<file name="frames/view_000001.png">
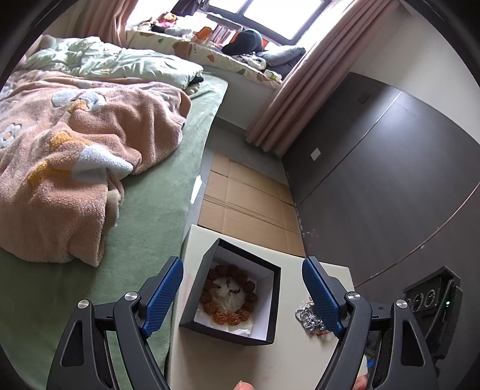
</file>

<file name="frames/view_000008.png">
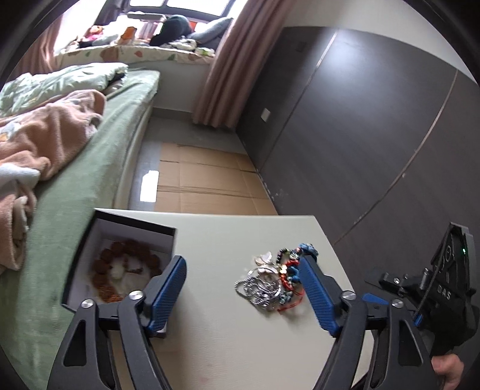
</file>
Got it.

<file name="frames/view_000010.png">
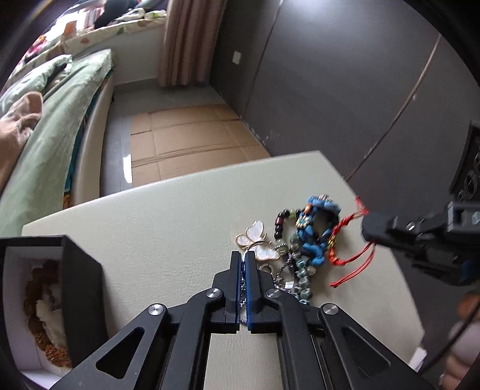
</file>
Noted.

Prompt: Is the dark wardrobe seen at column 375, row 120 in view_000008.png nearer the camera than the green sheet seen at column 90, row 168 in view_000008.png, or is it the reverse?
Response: the green sheet

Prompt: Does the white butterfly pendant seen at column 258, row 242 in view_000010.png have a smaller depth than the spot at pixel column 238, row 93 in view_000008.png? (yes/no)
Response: yes

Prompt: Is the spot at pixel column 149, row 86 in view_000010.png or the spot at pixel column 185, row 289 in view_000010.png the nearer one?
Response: the spot at pixel column 185, row 289 in view_000010.png

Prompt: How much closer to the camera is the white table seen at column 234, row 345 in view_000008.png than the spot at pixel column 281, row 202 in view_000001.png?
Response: 115.0 centimeters

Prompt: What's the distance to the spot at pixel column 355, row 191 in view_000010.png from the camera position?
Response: 56.0 centimeters

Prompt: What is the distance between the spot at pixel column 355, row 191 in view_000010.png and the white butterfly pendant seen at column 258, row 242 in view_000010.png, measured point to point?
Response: 56.2 centimeters

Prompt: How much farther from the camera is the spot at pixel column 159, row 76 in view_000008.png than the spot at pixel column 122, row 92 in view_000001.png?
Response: 79.0 centimeters

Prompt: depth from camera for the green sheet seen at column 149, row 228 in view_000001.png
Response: 25.3 centimeters

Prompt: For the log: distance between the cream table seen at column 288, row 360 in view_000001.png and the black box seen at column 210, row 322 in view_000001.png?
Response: 15.1 centimeters

